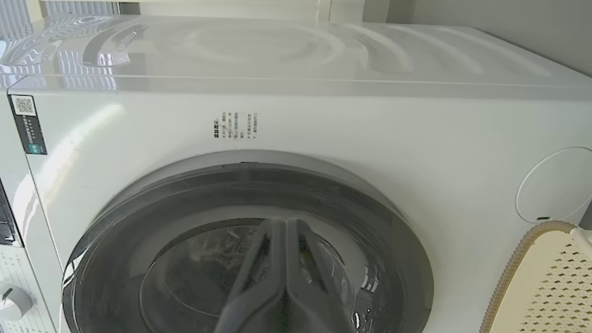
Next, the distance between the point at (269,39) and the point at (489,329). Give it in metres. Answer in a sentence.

The direct distance between the point at (269,39) and the point at (489,329) works out to 0.485 metres.

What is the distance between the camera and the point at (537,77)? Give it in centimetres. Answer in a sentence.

The z-distance from the camera to the point at (537,77) is 49.6 centimetres.

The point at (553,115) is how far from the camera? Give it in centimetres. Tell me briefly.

The depth of the point at (553,115) is 43.6 centimetres.

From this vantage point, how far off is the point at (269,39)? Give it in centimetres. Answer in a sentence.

Looking through the camera, the point at (269,39) is about 58.8 centimetres away.

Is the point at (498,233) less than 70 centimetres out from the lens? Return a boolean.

true

